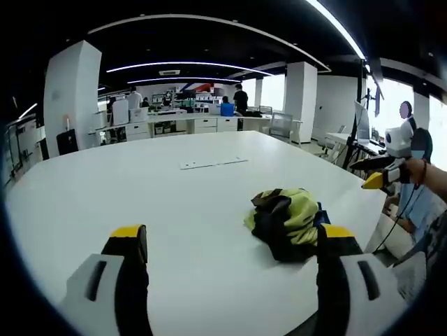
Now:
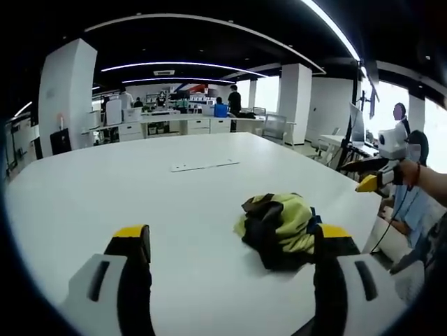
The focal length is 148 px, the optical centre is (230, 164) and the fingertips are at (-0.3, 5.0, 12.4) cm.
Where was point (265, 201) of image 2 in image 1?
[274, 195]
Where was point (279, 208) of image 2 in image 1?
[286, 202]
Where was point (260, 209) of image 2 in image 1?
[269, 203]
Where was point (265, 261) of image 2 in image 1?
[274, 253]
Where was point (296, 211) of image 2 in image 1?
[303, 204]
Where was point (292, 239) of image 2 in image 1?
[299, 232]
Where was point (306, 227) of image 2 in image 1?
[312, 221]
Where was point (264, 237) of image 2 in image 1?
[273, 230]
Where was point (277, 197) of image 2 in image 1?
[285, 192]
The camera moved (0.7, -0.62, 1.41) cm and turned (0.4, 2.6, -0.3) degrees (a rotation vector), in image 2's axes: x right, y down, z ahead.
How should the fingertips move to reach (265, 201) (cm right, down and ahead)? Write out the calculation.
Match in image 1: (274, 195)
Lens distortion: small
With the camera's turn undone = (274, 195) rotated by (-0.4, -2.6, 0.3) degrees = (267, 196)
Disparity in y = 196 - 201 = -5 px, too small to triangulate
Depth by eye: about 32.0 cm
Right of the camera: about 8.0 cm
Down from the camera: about 8.2 cm
Offset = (right, down, depth) - fingertips = (8.0, 8.2, 32.0) - (-0.3, 5.0, 12.4) = (8.3, 3.2, 19.6) cm
Would closing now pinch that exact spot? no
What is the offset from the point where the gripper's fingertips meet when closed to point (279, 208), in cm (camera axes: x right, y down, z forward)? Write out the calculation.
Match in image 1: (286, 202)
Lens distortion: small
With the camera's turn undone = (286, 202) rotated by (-0.4, -2.6, 0.3) degrees = (278, 203)
Disparity in y = 203 - 208 = -5 px, too small to triangulate
Depth by eye: about 26.0 cm
Right of the camera: about 9.2 cm
Down from the camera: about 8.3 cm
Offset = (right, down, depth) - fingertips = (9.2, 8.3, 26.0) - (-0.3, 5.0, 12.4) = (9.5, 3.3, 13.6) cm
Would closing now pinch that exact spot? no
